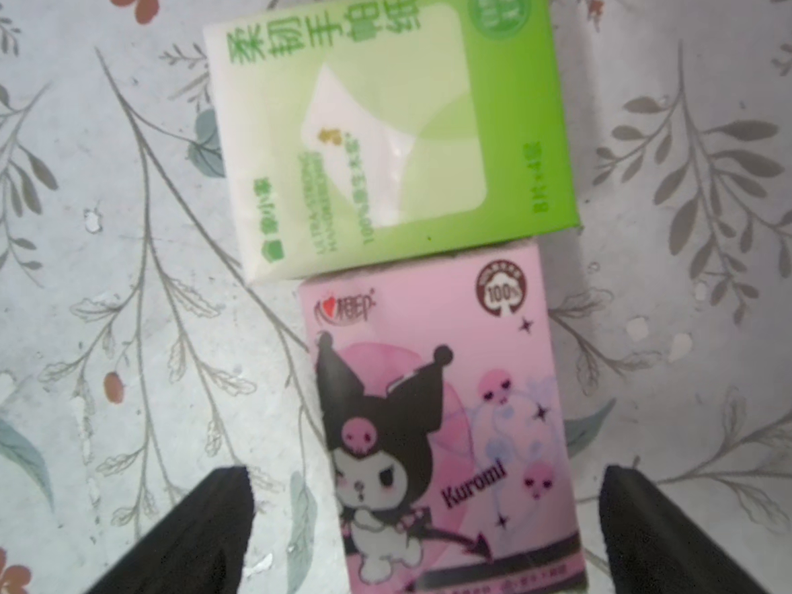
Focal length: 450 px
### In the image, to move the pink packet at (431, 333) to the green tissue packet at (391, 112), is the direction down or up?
up

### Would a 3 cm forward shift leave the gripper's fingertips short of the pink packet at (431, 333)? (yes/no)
no

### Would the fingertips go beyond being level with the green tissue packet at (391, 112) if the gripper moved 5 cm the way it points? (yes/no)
yes

